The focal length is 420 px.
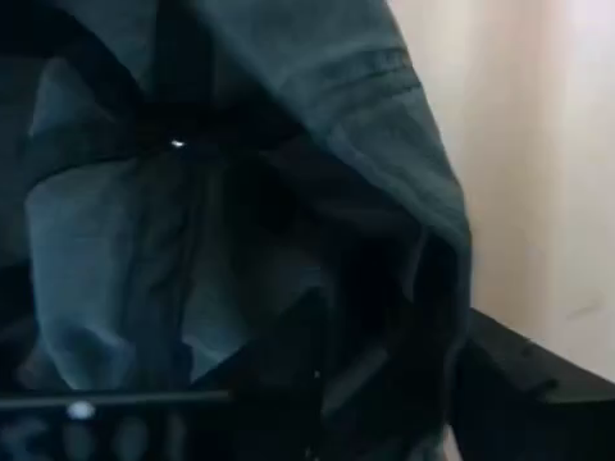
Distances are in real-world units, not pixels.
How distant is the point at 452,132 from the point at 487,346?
12.9cm

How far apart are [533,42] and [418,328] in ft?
0.53

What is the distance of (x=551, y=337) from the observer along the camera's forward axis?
174mm

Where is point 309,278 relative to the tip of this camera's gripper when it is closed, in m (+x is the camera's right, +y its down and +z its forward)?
(-0.019, -0.004, 0.026)

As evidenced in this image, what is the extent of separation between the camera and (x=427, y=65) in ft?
0.59

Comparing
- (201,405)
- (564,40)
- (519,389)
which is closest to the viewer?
(201,405)

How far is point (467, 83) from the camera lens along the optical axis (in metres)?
0.18

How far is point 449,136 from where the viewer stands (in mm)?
178

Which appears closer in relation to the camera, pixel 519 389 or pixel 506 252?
pixel 519 389

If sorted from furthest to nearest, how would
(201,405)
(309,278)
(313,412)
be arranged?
(309,278) > (313,412) > (201,405)

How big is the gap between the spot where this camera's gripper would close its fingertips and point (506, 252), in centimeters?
9.7

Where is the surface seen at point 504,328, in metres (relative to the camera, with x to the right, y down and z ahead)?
(0.039, 0.019, 0.078)

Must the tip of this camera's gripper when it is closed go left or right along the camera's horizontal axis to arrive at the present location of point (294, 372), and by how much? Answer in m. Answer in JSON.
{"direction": "left", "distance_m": 0.022}

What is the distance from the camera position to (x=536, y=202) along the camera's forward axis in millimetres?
178

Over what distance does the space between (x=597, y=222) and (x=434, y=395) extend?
0.14 metres

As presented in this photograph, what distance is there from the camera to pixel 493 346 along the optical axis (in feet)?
0.23

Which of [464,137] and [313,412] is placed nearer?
[313,412]

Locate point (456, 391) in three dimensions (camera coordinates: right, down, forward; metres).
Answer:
(0.031, 0.033, 0.082)

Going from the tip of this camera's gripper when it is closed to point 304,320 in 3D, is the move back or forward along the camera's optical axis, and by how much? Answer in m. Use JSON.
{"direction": "back", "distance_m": 0.025}

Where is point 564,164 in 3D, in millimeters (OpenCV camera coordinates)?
(118, -30, 180)

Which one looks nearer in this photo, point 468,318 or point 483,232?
point 468,318

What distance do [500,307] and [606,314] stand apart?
2.05 inches

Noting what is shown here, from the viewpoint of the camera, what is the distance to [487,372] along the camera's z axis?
6.8 centimetres

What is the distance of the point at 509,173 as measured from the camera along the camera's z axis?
0.587 feet

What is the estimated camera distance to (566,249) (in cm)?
17.7

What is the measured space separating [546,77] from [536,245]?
0.08 m
